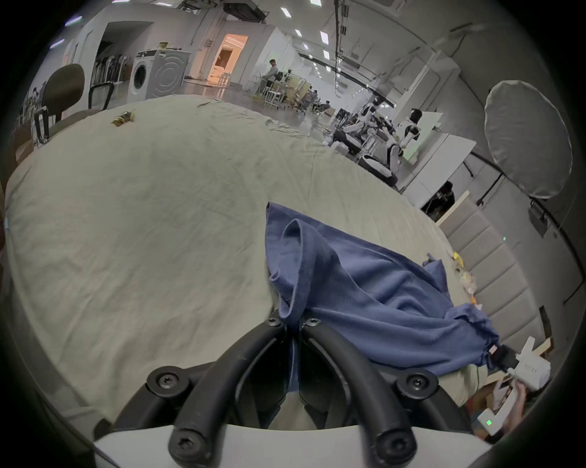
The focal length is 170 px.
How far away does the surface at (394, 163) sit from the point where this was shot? 2.493 m
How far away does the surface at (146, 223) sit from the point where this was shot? 0.175 m
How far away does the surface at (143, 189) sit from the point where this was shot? 0.200 m
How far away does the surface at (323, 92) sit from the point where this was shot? 4.969 m
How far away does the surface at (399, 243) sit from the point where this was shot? 0.464 m
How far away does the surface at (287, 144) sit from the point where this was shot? 0.570 m
